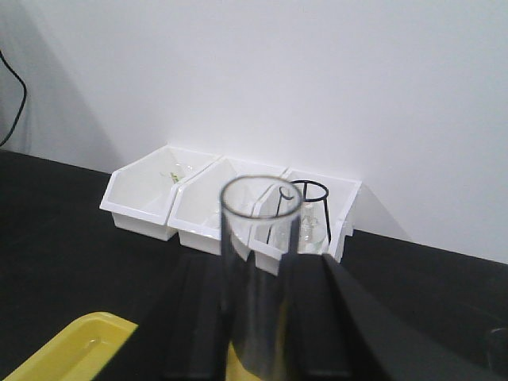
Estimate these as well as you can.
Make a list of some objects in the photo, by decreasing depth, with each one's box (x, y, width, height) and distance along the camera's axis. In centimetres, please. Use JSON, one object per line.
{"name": "white plastic bin", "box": [100, 145, 120, 96], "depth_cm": 88.5}
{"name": "white plastic bin", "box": [249, 169, 112, 99], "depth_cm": 80.9}
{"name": "white plastic bin", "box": [168, 157, 118, 98], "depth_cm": 80.3}
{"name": "black wire rack", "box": [266, 179, 65, 65], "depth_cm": 76.1}
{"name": "yellow tray", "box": [5, 312, 132, 69], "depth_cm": 53.7}

